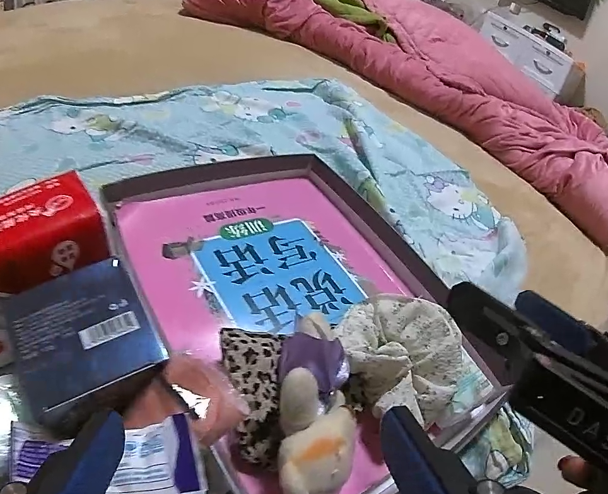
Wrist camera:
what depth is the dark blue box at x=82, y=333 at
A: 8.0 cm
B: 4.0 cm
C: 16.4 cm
C
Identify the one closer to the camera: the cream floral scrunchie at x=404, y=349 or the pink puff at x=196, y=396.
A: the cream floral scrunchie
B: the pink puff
B
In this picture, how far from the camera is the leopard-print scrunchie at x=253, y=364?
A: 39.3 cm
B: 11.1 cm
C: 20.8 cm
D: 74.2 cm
C
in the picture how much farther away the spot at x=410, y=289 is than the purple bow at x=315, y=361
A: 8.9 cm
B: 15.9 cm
B
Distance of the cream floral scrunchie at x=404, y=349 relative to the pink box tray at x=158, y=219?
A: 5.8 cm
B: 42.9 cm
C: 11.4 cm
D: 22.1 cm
D
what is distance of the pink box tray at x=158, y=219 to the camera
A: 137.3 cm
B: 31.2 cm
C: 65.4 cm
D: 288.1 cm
B
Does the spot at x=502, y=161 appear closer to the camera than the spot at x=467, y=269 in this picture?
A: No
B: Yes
A
